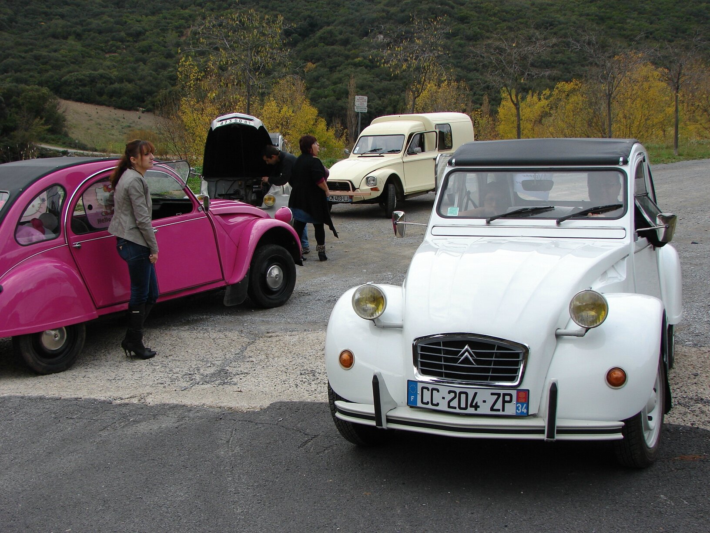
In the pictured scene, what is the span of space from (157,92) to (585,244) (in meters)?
59.8

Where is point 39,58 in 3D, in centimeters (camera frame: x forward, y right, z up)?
(6266, -3039, 2004)

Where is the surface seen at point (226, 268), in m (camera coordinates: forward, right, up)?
(7.12, -1.40, -0.03)

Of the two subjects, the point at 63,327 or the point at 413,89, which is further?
the point at 413,89

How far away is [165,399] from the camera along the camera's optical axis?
4.95 m

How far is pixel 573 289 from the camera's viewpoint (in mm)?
3562

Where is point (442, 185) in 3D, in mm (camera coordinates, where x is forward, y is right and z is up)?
(5043, 679, 625)

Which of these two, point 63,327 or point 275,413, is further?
point 63,327

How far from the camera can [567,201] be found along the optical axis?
183 inches

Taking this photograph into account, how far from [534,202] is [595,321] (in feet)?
5.37

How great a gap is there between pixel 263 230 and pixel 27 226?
264 cm

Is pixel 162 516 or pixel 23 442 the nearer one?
pixel 162 516

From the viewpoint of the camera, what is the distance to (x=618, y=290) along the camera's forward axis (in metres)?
3.96

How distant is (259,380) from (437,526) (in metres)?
2.50

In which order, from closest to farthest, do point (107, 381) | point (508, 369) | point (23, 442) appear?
point (508, 369)
point (23, 442)
point (107, 381)

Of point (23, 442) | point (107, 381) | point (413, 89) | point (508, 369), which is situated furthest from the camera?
point (413, 89)

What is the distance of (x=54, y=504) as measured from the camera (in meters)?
3.46

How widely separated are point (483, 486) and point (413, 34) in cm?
3121

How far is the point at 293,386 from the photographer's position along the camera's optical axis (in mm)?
5102

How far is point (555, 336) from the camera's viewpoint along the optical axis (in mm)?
3322

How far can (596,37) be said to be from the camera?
111ft

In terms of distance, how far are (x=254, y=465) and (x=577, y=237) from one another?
2536 millimetres

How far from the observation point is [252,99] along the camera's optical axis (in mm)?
25156
